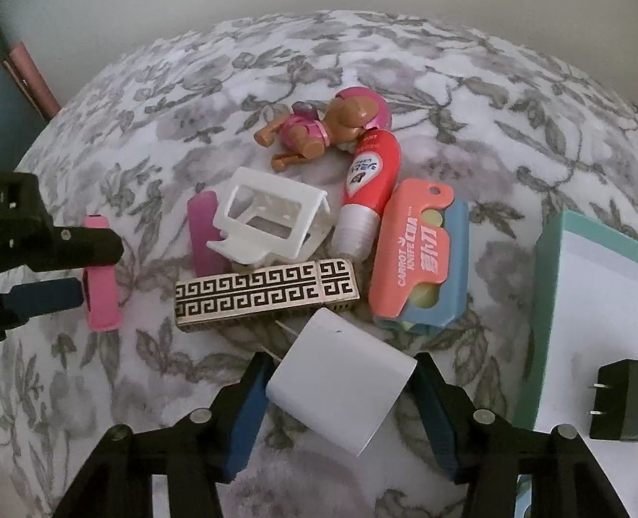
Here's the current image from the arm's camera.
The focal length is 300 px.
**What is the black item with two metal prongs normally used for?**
It is normally plugged into an electrical outlet to supply power to a device.

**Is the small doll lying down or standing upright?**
The doll is lying down.

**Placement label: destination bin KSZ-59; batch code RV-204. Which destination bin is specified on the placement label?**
Bin KSZ-59

**Using depth, how far is pixel (342, 235) from the toy pup at (328, 127) in mm?**
Roughly 68 millimetres.

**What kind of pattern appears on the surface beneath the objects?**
The surface has a floral pattern of grey flowers and leaves.

